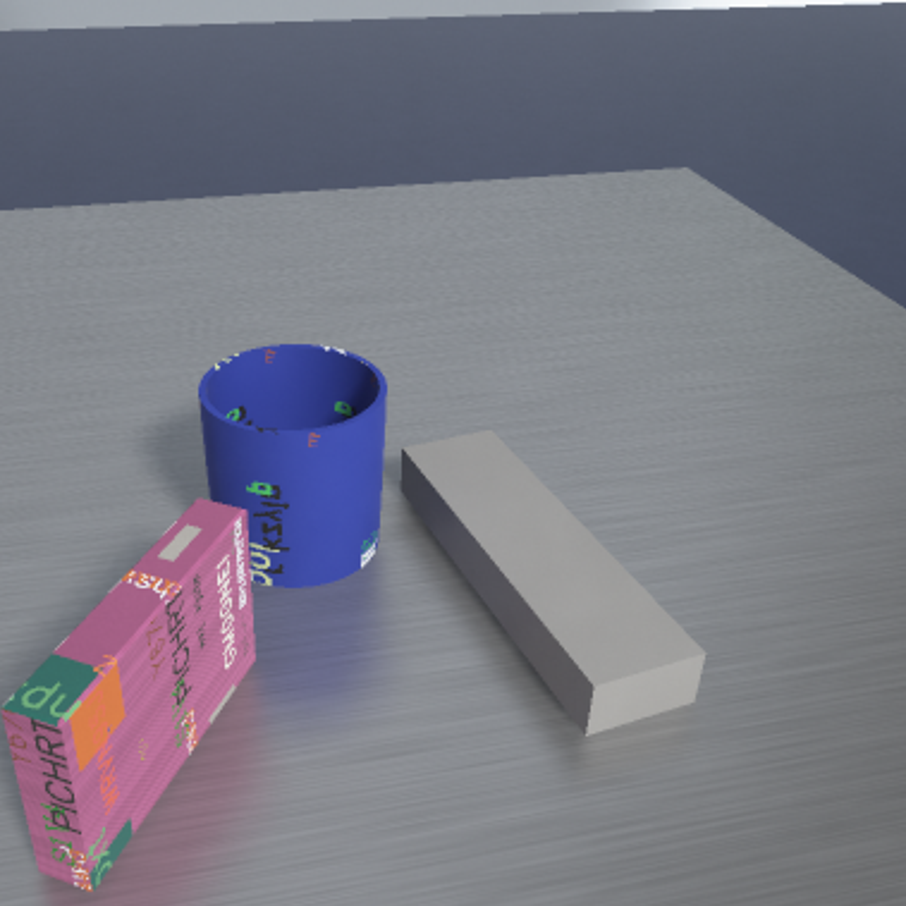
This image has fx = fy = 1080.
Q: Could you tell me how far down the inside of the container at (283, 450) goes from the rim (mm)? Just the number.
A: 46
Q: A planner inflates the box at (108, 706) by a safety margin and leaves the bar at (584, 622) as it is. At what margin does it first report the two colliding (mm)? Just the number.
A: 68
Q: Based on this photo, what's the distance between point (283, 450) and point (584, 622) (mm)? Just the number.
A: 90
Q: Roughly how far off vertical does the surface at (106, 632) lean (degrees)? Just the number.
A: 90
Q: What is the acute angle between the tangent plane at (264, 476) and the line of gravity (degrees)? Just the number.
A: 1
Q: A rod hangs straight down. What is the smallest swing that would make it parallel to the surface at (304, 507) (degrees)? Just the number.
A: 2
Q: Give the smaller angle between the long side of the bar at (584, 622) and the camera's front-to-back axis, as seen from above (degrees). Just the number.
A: 28
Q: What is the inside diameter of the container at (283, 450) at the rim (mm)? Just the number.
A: 49
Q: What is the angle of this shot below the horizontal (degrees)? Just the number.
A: 32
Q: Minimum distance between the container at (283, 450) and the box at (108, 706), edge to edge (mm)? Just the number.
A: 29
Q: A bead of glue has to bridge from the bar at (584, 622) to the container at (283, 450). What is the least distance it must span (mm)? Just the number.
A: 14
